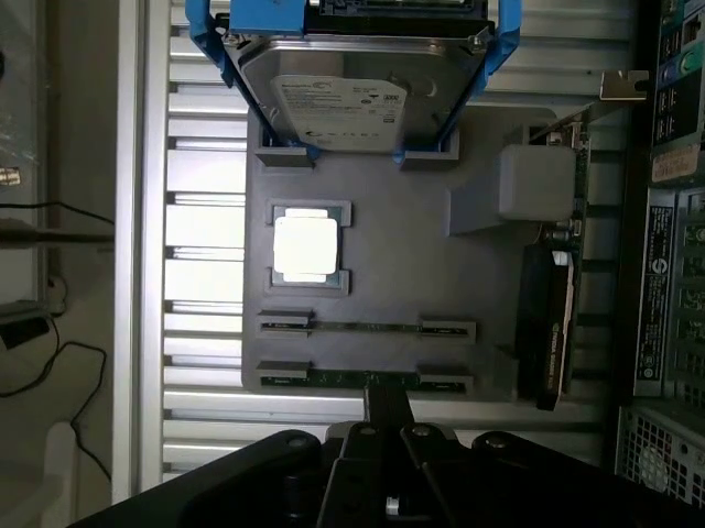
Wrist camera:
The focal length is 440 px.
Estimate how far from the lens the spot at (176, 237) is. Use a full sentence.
The camera sees the spot at (176, 237) at a depth of 315 millimeters.
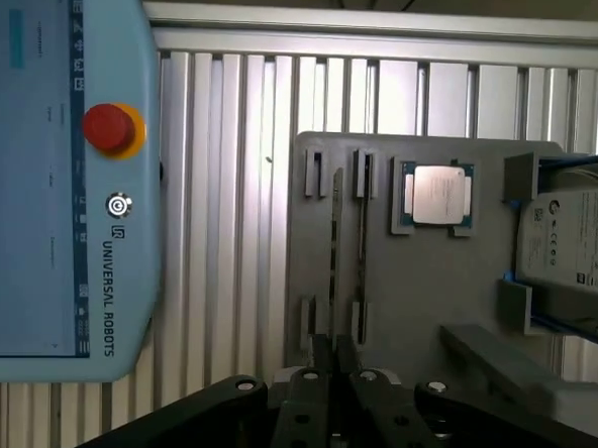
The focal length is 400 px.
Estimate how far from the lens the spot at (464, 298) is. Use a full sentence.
The camera sees the spot at (464, 298) at a depth of 306 millimeters.
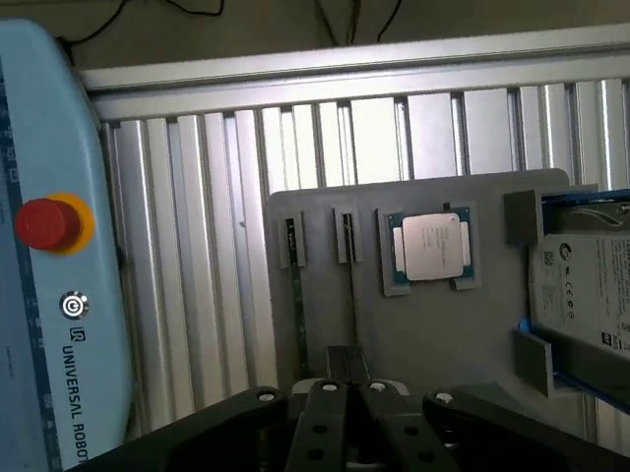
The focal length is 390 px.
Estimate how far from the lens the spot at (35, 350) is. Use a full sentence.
The camera sees the spot at (35, 350) at a depth of 237 millimeters.
